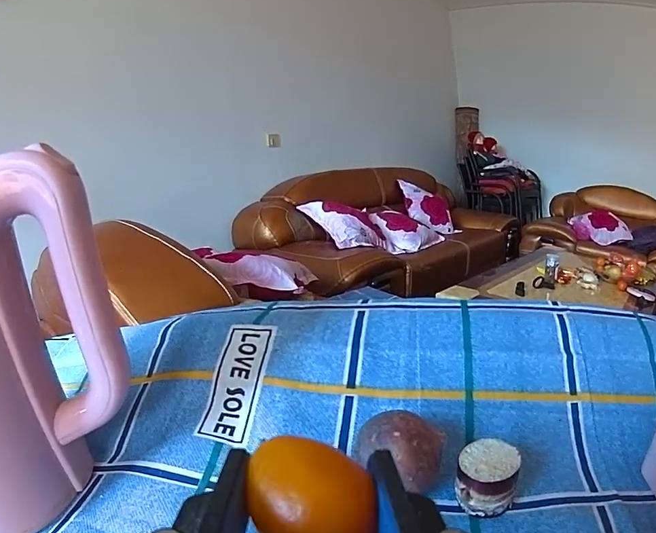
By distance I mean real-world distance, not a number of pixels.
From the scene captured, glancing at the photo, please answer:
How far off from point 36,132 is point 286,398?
6.895 feet

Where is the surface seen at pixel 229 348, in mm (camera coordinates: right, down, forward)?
(-72, 59, 295)

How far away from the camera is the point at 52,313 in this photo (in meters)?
1.286

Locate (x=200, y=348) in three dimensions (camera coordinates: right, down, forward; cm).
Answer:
(-9.6, 6.0, 29.9)

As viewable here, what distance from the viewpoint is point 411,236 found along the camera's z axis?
2.451 m

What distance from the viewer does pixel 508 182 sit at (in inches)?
138.23

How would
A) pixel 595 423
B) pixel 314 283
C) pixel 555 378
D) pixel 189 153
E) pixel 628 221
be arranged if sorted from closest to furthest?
pixel 595 423 → pixel 555 378 → pixel 314 283 → pixel 189 153 → pixel 628 221

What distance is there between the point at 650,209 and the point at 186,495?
394.1 centimetres

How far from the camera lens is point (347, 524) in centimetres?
8.5

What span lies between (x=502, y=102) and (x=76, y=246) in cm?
459.7

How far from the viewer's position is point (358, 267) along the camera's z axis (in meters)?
1.944

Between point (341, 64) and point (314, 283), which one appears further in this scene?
point (341, 64)

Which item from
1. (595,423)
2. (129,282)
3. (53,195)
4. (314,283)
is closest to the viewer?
(53,195)

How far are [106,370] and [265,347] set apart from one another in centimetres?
12.4

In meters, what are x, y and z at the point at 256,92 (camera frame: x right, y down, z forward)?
(-0.441, -1.154, 2.516)

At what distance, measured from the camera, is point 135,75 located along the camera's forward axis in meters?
1.946

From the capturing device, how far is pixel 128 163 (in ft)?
6.566

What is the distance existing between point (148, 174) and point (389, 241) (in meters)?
1.399

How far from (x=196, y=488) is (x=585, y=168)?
4.339 meters

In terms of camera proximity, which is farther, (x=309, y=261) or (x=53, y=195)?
(x=309, y=261)

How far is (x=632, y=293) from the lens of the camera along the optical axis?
1.434 m

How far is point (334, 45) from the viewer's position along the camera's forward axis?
2932mm

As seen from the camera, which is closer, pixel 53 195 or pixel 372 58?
pixel 53 195
